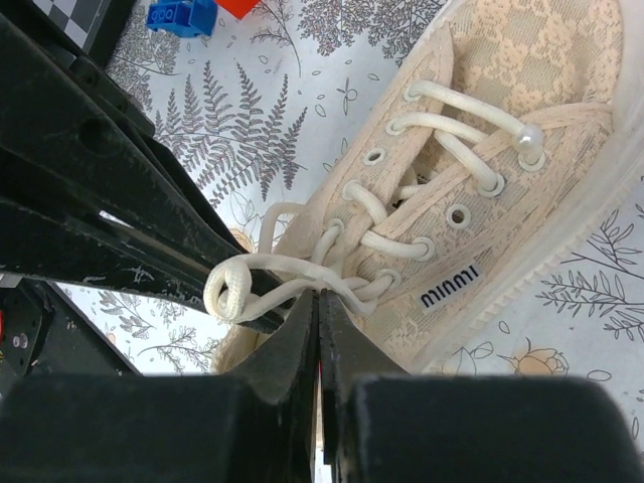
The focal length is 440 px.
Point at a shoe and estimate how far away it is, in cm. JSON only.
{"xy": [503, 150], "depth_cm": 14.5}
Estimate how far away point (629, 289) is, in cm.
17.1
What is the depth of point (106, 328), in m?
0.343
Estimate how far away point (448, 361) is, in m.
0.204
